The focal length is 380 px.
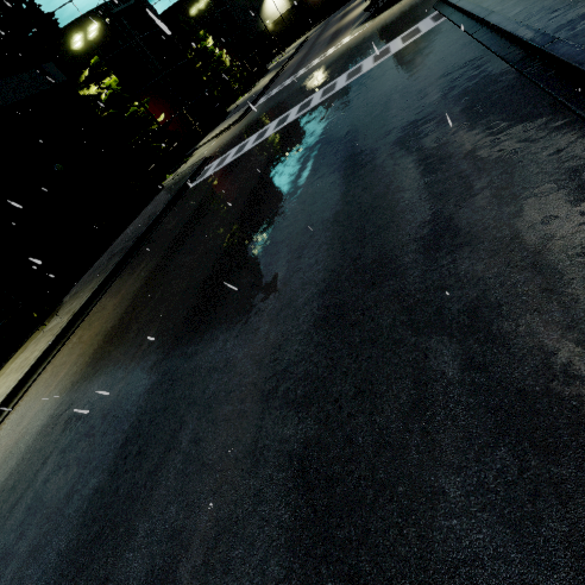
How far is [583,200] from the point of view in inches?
161

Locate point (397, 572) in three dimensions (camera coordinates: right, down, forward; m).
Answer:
(0.78, 2.05, 2.72)

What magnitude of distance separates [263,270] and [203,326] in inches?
64.1

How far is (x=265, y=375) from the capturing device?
17.6ft

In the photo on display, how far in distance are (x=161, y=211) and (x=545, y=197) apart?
59.9 ft

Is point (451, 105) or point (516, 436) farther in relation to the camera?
point (451, 105)

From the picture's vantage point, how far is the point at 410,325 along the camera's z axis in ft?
14.3

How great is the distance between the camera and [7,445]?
9464 mm

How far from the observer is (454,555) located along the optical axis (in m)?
2.57

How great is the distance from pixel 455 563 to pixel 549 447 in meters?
1.06

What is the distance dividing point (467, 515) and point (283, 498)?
1.79m

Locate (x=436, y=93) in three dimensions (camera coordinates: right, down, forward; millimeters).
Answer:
(3636, -4989, 9325)

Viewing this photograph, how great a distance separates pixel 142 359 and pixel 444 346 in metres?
6.60

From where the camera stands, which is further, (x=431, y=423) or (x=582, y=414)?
(x=431, y=423)

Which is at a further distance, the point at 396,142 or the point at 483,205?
the point at 396,142

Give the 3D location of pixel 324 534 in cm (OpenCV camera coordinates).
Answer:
(28, 209, 326)

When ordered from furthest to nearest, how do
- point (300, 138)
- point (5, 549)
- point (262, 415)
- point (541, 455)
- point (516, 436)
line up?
point (300, 138), point (5, 549), point (262, 415), point (516, 436), point (541, 455)

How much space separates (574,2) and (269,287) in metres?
8.65

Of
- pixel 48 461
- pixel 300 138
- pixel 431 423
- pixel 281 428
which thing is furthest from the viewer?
pixel 300 138

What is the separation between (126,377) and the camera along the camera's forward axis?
817 cm

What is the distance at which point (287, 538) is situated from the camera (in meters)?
3.45

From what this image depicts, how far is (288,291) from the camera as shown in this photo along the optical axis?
6.66 metres

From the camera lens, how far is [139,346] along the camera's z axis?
354 inches
